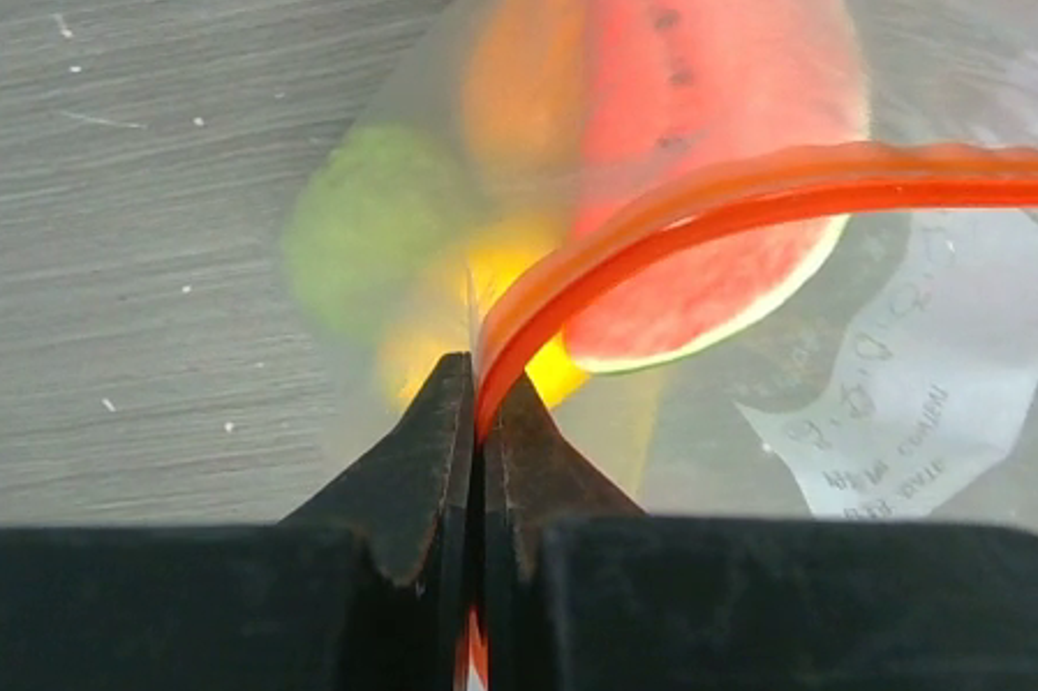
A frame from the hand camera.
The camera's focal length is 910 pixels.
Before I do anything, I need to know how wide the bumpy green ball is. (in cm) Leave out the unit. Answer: 5.9
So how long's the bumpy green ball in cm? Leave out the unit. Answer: 9.0
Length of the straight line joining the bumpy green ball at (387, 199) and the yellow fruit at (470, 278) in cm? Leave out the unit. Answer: 4.8
